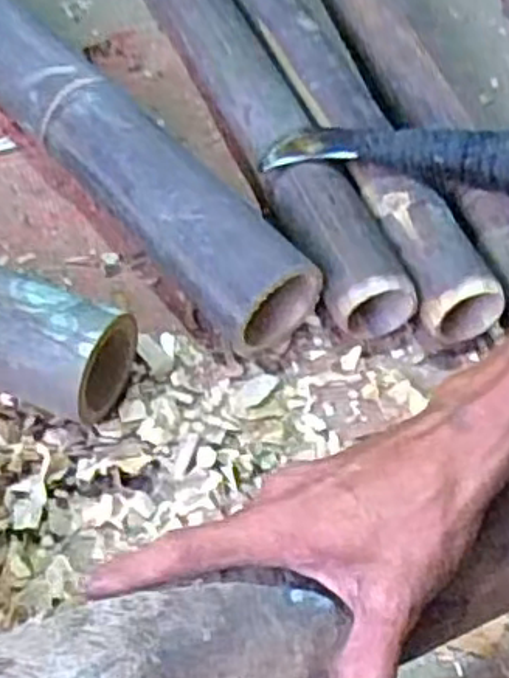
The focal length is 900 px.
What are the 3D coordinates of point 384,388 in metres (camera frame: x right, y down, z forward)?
(0.087, 0.034, 0.610)

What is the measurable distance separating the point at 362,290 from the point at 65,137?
0.822 feet

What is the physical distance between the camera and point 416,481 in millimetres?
330

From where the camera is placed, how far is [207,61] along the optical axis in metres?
0.756

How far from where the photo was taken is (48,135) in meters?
0.675

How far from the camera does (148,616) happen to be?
331mm

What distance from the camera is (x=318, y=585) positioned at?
34.2 cm

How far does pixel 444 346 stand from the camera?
2.070ft

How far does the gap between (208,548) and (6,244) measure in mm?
397

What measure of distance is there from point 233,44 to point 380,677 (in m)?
0.574

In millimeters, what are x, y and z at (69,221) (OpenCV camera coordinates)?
(-141, -89, 684)

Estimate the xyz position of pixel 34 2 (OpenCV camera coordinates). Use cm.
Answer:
(-21.1, -32.2, 86.8)

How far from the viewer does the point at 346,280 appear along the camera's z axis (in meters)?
0.599

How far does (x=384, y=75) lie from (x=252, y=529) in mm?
539

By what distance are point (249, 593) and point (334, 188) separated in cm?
37.3

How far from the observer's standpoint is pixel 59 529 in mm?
532

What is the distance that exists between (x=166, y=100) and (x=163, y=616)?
53.9 centimetres

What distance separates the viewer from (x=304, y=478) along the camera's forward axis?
1.150 feet
